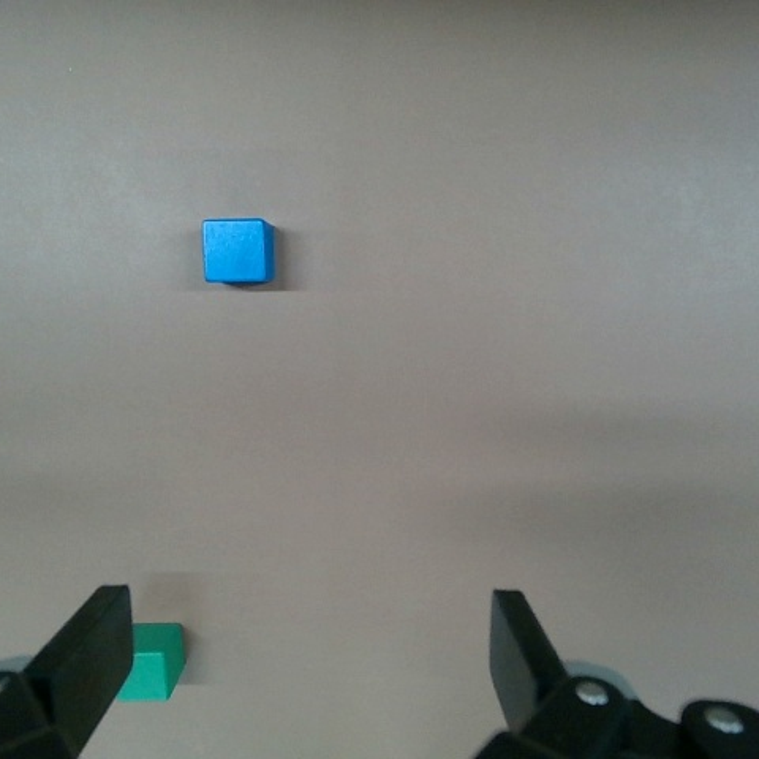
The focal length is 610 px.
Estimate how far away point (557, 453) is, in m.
0.56
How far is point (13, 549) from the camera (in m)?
0.58
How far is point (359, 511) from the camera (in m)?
0.57
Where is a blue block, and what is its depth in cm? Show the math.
Location: (236, 244)
Edges: (204, 251), (272, 251)
Size in the image = 272 - 204 = 68 px
Physical size ≈ 5.4 cm
Distance from the camera = focal length × physical size / size in the image = 610 × 5.4 / 68 = 48.4 cm
